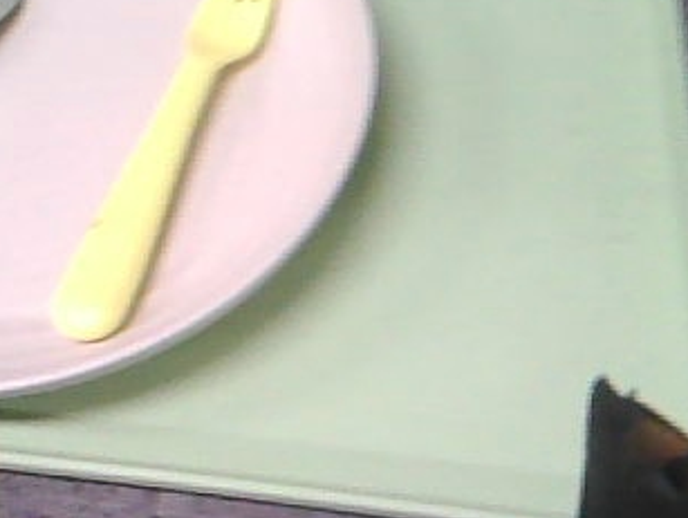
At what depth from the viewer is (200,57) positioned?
0.366 meters

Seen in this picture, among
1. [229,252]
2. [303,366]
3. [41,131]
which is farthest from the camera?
[41,131]

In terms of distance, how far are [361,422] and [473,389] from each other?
0.032 meters

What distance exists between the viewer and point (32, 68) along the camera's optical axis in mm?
371

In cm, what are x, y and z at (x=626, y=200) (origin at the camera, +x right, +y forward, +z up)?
(8.3, 33.4, 1.8)

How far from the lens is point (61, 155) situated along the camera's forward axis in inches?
13.76

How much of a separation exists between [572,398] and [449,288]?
0.149ft

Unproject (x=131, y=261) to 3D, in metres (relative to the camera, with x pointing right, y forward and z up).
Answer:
(-0.062, 0.317, -0.001)

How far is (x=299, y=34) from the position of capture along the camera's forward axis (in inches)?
14.68

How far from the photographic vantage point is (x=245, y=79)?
0.366 metres

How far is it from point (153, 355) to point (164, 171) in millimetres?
60

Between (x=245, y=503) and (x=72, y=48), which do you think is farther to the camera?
(x=72, y=48)

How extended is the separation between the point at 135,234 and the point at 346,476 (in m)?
0.095

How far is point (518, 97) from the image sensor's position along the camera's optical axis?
35.8 cm

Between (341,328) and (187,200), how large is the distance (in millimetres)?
66

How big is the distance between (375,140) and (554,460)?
116 millimetres

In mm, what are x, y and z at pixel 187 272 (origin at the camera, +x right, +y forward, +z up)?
(-46, 324, -4)

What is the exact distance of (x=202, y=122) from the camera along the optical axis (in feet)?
1.169

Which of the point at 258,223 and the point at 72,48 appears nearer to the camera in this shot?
the point at 258,223

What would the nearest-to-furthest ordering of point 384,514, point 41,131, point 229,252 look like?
1. point 384,514
2. point 229,252
3. point 41,131

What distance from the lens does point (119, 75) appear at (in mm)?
369

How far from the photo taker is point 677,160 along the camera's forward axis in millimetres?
337

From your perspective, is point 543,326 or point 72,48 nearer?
point 543,326
